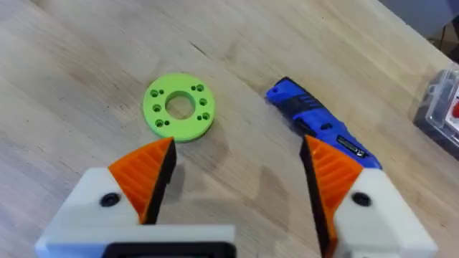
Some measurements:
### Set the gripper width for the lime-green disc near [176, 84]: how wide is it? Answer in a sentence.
To fit around the lime-green disc near [176, 84], the fingers should spread 8.7 centimeters.

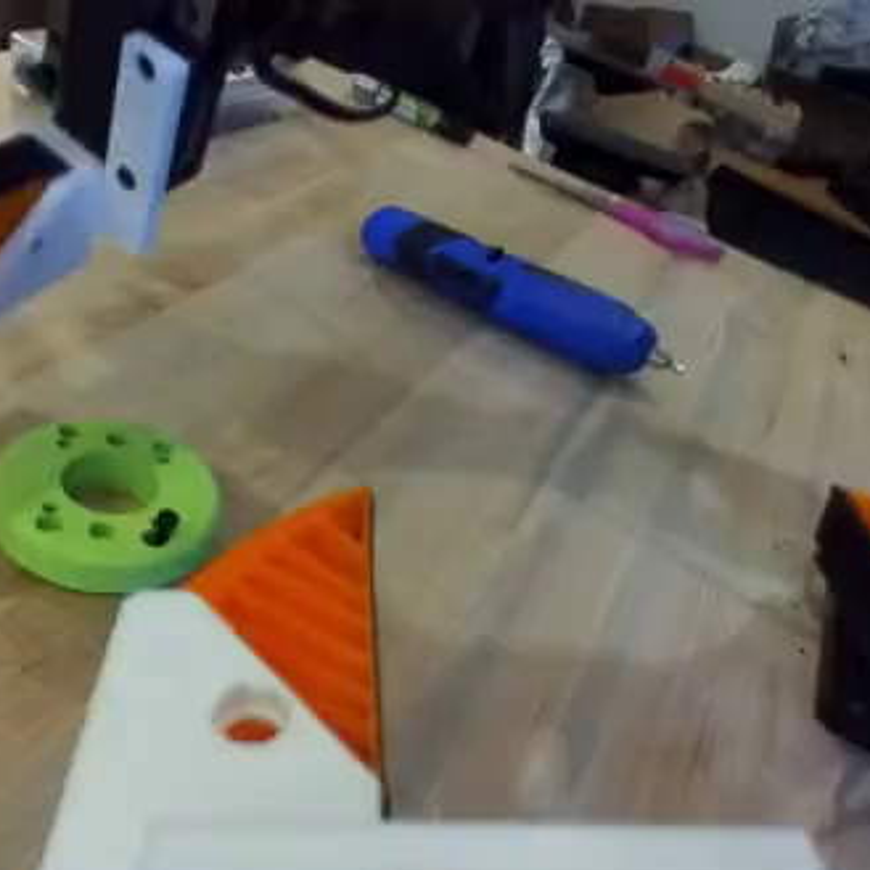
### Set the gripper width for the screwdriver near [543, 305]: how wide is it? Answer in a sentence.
To fit around the screwdriver near [543, 305], the fingers should spread 4.5 centimeters.

